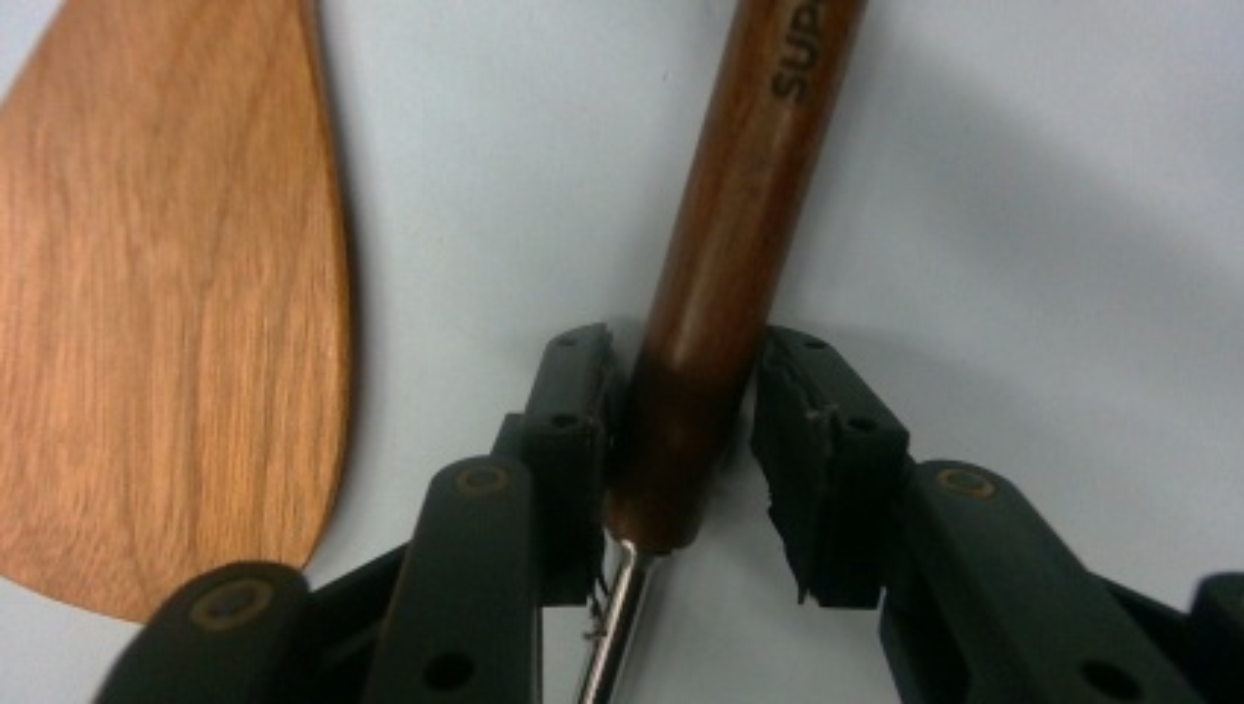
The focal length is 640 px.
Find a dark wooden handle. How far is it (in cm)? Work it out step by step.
Pixel: (734, 250)
Endpoints: (669, 250), (775, 282)
Apparent size = √((775 − 669)² + (282 − 250)²) = 111 px
Physical size ≈ 1.5 cm
Distance = focal length × physical size / apparent size = 640 × 1.5 / 111 = 8.6 cm
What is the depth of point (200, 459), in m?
0.11
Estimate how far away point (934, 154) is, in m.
0.10
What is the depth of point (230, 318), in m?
0.10
